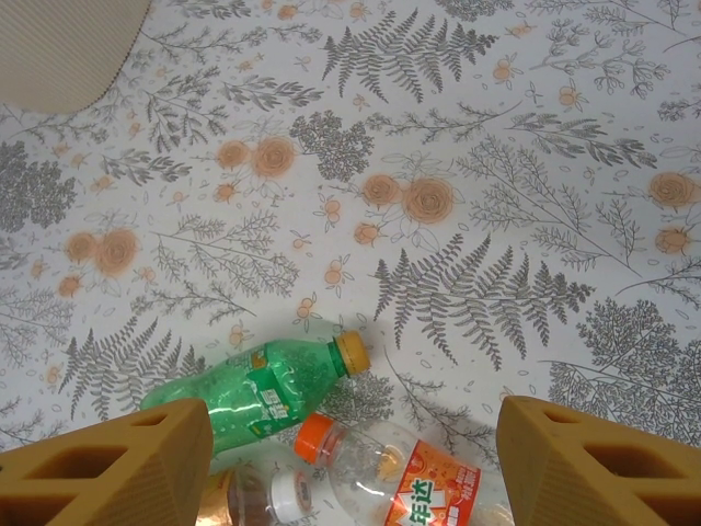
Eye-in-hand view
sideways and vertical correction to aim the gripper at the white cap near (290, 492)?
A: 40 millimeters left; 182 millimeters down
B: 40 millimeters right; 182 millimeters up
C: 40 millimeters right; 182 millimeters down
D: 40 millimeters left; 182 millimeters up
A: 40 millimeters left; 182 millimeters down
Tell me which way, left or right, the TCP should go for the orange label near (436, 493).
A: right
B: left
A: right
Q: lateral offset of the green bottle near (261, 391) from the end effector's fingertips.
A: 60 millimeters left
B: 60 millimeters right
A: 60 millimeters left
What is the vertical displacement of the orange label near (436, 493) from the gripper axis in the gripper's frame?
A: 152 millimeters up
B: 152 millimeters down
B: 152 millimeters down
Approach-axis distance from fingertips to the orange label near (436, 493), please.
A: 91 millimeters
B: 261 millimeters
C: 443 millimeters
D: 154 millimeters
A: 91 millimeters
how far do I still have to push forward to be even with the green bottle near (261, 391)
A: 146 millimeters
B: 286 millimeters
C: 560 millimeters
D: 75 millimeters
A: 146 millimeters
